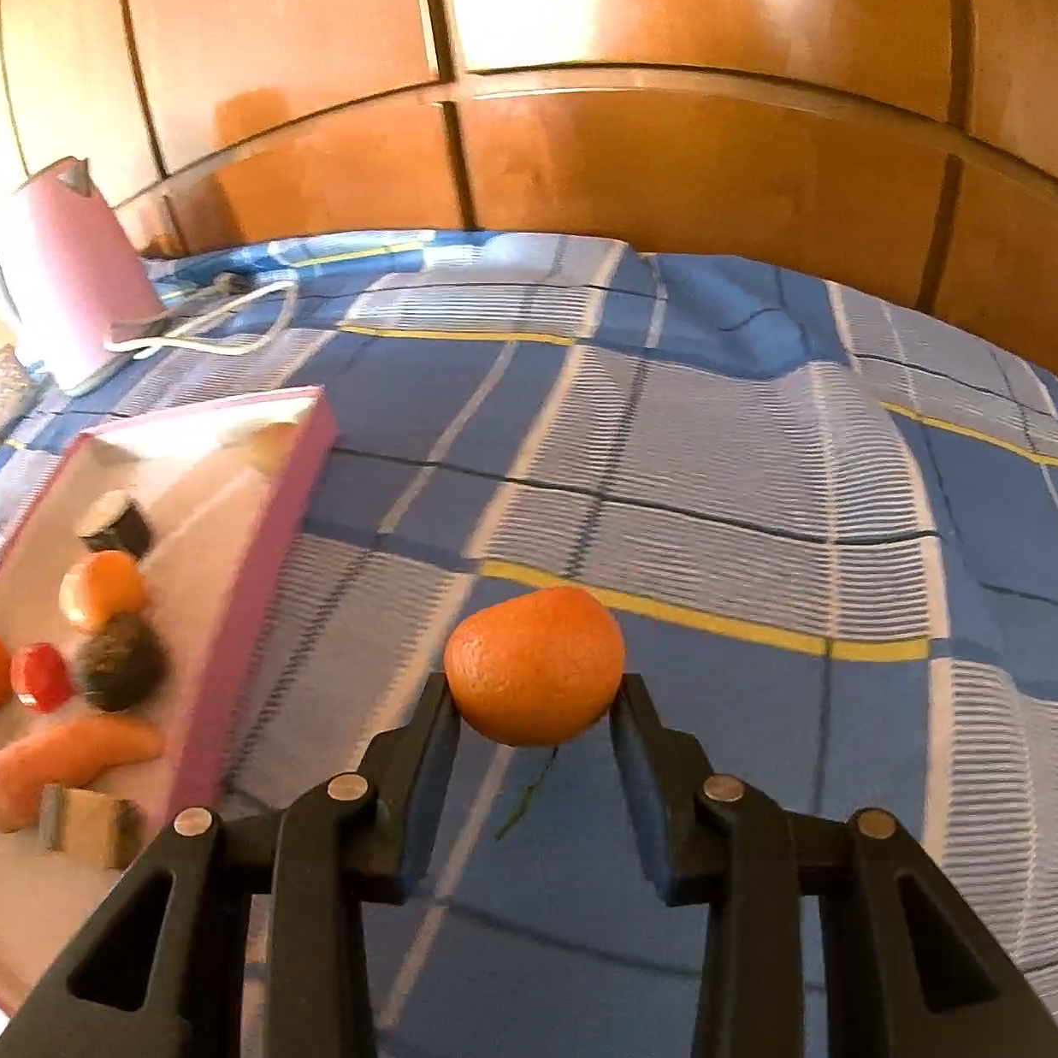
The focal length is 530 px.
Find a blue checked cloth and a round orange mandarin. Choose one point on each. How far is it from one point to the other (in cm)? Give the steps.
Blue checked cloth: pixel (717, 480), depth ≈ 20.7 cm
Round orange mandarin: pixel (535, 664), depth ≈ 10.6 cm
Gap in the image plane ≈ 9.1 cm
Depth gap = 20.7 - 10.6 = 10.1 cm
Distance = √(gap in the image plane² + depth gap²) = √(9.1² + 10.1²) = 13.6 cm
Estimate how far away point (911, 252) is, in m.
0.276
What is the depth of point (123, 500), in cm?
18.8
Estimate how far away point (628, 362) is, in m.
0.262
